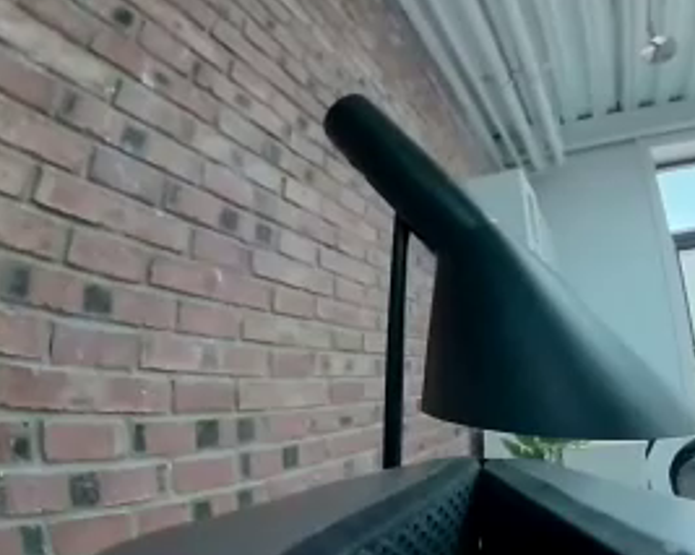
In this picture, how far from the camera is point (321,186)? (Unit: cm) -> About 95.1 cm
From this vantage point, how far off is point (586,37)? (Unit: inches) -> About 73.4 in
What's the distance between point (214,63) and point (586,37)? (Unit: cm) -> About 230.3 cm
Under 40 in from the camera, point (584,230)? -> Nope
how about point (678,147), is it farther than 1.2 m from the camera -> Yep
